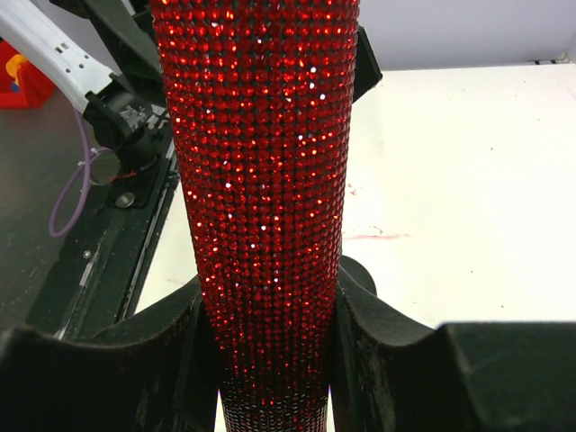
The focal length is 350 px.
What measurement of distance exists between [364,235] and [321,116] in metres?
0.428

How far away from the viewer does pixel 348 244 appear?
0.479m

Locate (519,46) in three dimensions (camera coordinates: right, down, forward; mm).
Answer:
(455, -340, 692)

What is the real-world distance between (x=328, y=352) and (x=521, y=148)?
23.05 inches

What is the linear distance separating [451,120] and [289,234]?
0.612 m

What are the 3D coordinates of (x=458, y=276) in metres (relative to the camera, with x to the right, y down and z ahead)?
(0.209, 0.073, 0.436)

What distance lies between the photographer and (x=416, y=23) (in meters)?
0.670

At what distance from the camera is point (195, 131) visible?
0.069m

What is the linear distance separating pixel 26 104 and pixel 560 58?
42.67 inches

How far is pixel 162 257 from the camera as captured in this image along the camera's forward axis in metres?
0.496

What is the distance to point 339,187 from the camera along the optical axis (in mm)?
83

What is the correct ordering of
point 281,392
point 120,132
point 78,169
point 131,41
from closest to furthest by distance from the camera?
point 281,392, point 131,41, point 120,132, point 78,169

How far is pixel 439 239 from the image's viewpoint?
18.47 inches

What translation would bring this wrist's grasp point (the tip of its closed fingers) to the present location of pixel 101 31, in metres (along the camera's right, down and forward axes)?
(-0.114, -0.138, 0.072)

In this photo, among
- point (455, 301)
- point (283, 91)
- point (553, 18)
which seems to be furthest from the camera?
point (553, 18)

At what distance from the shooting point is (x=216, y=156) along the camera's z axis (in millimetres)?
69

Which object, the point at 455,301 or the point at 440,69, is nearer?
the point at 455,301

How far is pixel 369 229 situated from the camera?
49.0 centimetres

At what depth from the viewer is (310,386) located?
101 millimetres

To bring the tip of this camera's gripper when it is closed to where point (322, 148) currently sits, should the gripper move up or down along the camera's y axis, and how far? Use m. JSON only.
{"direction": "up", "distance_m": 0.034}

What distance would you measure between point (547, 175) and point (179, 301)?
588mm

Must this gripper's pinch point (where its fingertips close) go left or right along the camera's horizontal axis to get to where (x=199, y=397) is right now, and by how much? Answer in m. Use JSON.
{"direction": "left", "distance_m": 0.017}

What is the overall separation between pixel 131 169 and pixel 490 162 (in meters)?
0.571

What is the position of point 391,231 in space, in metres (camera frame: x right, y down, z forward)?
(0.137, 0.019, 0.483)

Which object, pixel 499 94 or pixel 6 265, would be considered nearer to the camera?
pixel 6 265

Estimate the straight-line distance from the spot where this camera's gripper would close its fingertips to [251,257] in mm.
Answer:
71

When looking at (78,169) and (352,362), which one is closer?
(352,362)
